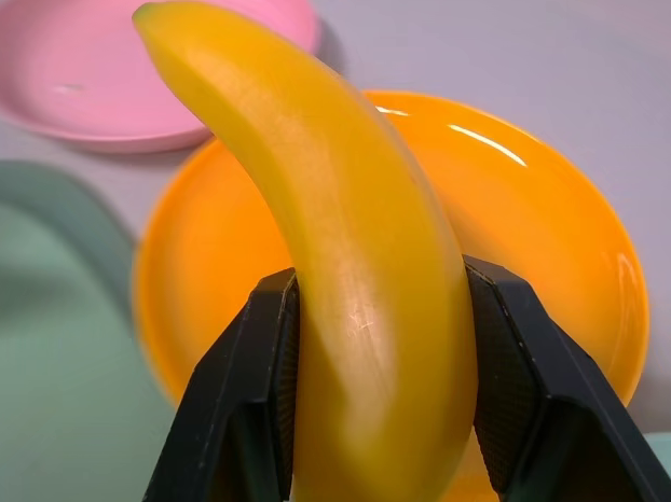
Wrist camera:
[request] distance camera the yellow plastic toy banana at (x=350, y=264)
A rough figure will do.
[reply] 8 cm.
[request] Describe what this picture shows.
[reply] A black gripper holds a yellow banana above an orange plate, with a pink plate and a green plate nearby on a pale grey surface.
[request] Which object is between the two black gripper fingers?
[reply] A yellow banana is between the two black gripper fingers.
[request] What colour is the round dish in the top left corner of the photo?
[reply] Pink
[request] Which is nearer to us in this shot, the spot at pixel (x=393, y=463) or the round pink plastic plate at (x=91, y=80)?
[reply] The spot at pixel (x=393, y=463).
